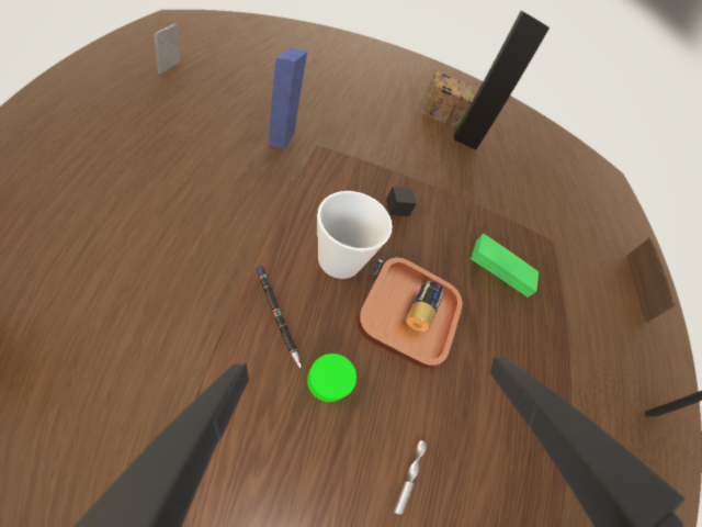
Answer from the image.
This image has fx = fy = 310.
The photo places the block at (400, 201) at a depth of 0.463 m.
The 3D distance between the bolt at (377, 267) and the cylinder at (331, 378) comes to 0.173 m.
Relative to the cylinder at (331, 378), the tray at (395, 306) is further back by 0.095 m.
Depth-wise, of the bolt at (377, 267) and the pen at (278, 314), the nearer is the pen.
